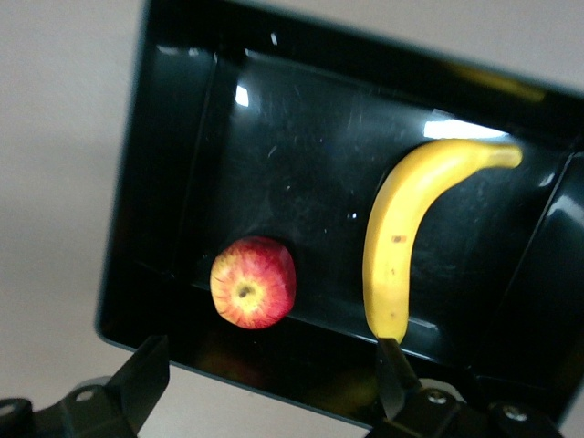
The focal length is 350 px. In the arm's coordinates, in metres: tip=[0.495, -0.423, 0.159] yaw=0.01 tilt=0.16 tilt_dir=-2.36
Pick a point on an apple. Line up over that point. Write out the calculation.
Apple: at (252, 273)
Spot straight below the gripper: (303, 255)
Offset right in the image ~ -0.033 m
Offset up in the image ~ 0.005 m (measured in the arm's xy plane; from this camera angle, the point appears below the landing spot)
Image right, in the arm's axes = (cos(yaw), sin(yaw)) = (cos(0.01), sin(0.01)) = (1.000, 0.010)
Image up, in the arm's axes = (-sin(yaw), cos(yaw)) = (-0.010, 1.000)
Move = offset right * image right + offset up * image up = -0.033 * (1.000, 0.010) + 0.005 * (-0.010, 1.000) = (-0.033, 0.005) m
Goal = tip + move = (0.495, -0.423) + (-0.033, 0.005) = (0.462, -0.418) m
Distance to move = sqrt((-0.033)**2 + 0.005**2) = 0.033 m
Lined up to begin with (within 0.02 m)? 0.033 >= 0.02, so no
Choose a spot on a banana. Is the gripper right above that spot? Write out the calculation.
Banana: at (441, 163)
Spot straight below the gripper: (303, 255)
Offset right in the image ~ 0.105 m
Offset up in the image ~ 0.082 m
Image right, in the arm's axes = (cos(yaw), sin(yaw)) = (cos(0.01), sin(0.01)) = (1.000, 0.010)
Image up, in the arm's axes = (-sin(yaw), cos(yaw)) = (-0.010, 1.000)
Move = offset right * image right + offset up * image up = 0.105 * (1.000, 0.010) + 0.082 * (-0.010, 1.000) = (0.104, 0.083) m
Goal = tip + move = (0.495, -0.423) + (0.104, 0.083) = (0.599, -0.340) m
Distance to move = sqrt(0.104**2 + 0.083**2) = 0.133 m
Lined up (within 0.02 m)? 0.133 >= 0.02, so no
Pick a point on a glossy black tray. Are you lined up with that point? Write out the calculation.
Glossy black tray: at (272, 120)
Spot straight below the gripper: (303, 255)
Offset right in the image ~ -0.025 m
Offset up in the image ~ 0.119 m
Image right, in the arm's axes = (cos(yaw), sin(yaw)) = (cos(0.01), sin(0.01)) = (1.000, 0.010)
Image up, in the arm's axes = (-sin(yaw), cos(yaw)) = (-0.010, 1.000)
Move = offset right * image right + offset up * image up = -0.025 * (1.000, 0.010) + 0.119 * (-0.010, 1.000) = (-0.026, 0.119) m
Goal = tip + move = (0.495, -0.423) + (-0.026, 0.119) = (0.469, -0.304) m
Distance to move = sqrt((-0.026)**2 + 0.119**2) = 0.122 m
Lined up (within 0.02 m)? 0.122 >= 0.02, so no
